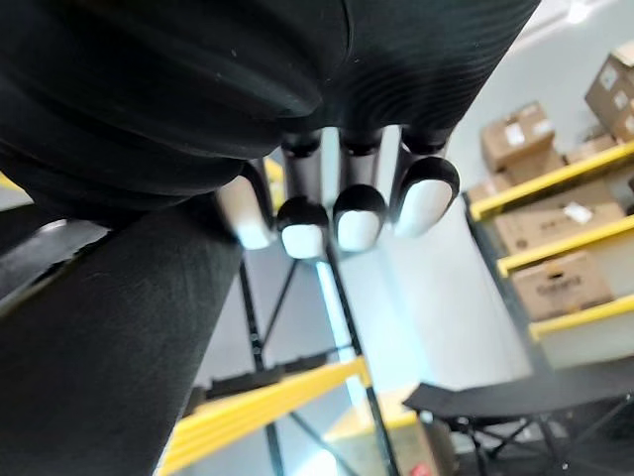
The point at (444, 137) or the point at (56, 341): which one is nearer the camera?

The point at (56, 341), I think.

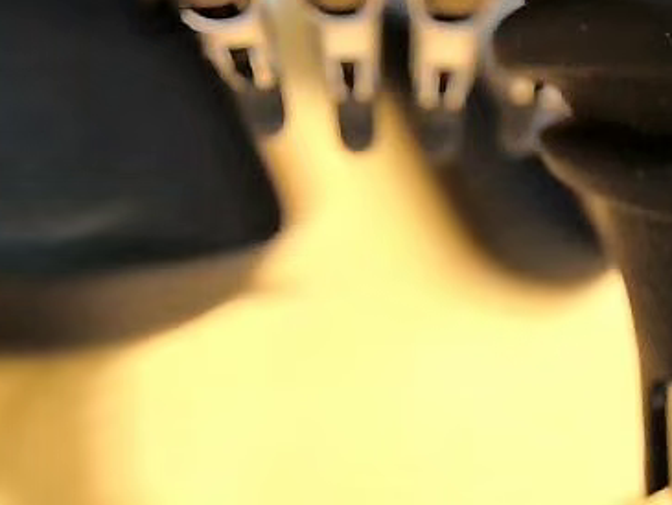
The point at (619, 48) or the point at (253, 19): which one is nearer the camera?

The point at (619, 48), I think.

